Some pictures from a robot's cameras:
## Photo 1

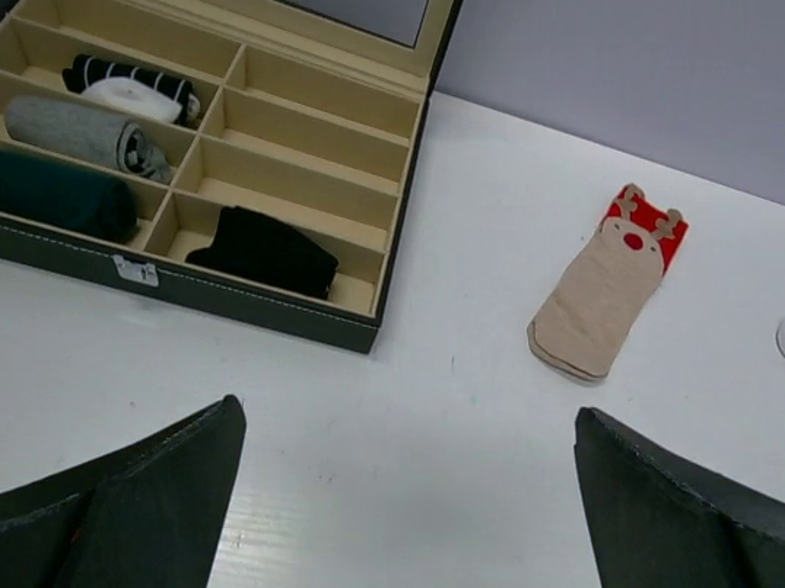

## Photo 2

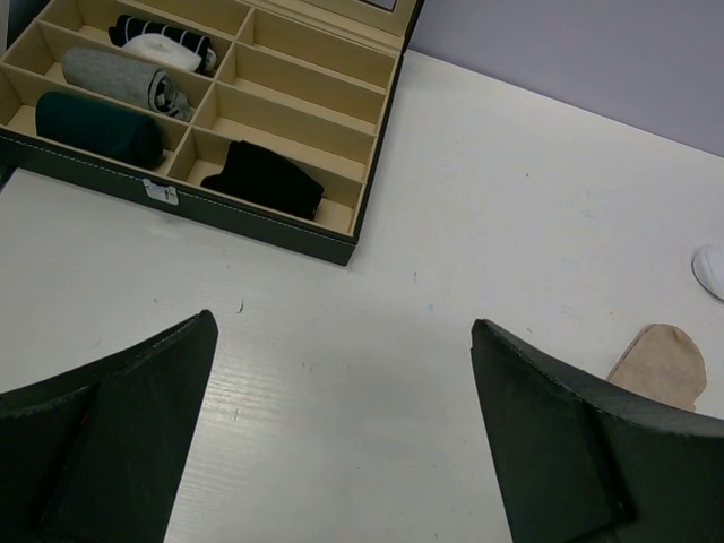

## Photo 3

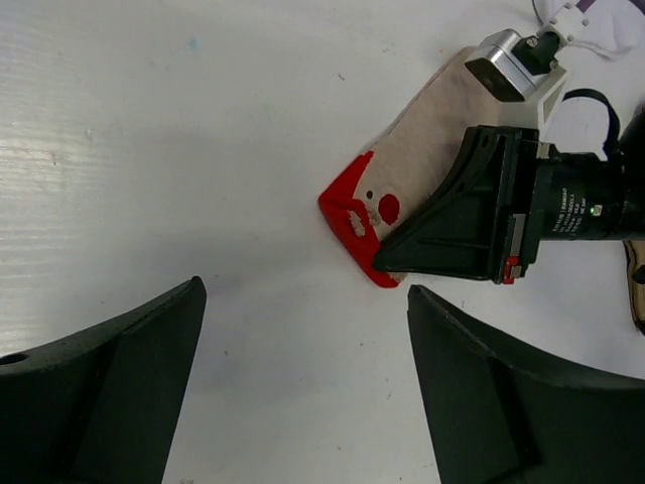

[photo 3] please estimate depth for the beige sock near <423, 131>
roughly 12.9 inches
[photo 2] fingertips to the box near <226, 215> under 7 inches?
nope
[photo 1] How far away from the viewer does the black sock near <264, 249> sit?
roughly 16.0 inches
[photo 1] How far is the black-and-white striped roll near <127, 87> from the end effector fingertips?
roughly 16.6 inches
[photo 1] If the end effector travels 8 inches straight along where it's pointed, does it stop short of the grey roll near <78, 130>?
yep
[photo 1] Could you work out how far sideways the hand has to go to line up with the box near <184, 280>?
left 6.5 inches
